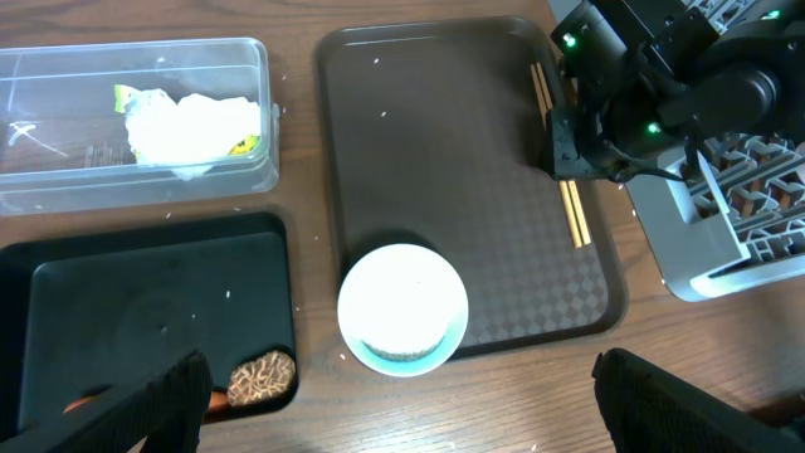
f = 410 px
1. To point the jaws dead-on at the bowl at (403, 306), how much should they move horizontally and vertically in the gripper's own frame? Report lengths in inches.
left 0.1 and down 7.1
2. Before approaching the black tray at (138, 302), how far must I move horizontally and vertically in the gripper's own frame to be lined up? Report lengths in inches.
left 10.5 and down 6.9
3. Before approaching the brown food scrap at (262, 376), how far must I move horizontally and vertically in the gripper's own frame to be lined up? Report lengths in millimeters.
left 132 and down 216
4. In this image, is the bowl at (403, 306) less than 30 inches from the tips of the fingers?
Yes
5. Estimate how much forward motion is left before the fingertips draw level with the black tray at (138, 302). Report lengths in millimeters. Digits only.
259
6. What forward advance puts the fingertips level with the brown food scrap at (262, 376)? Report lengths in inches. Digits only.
8.0
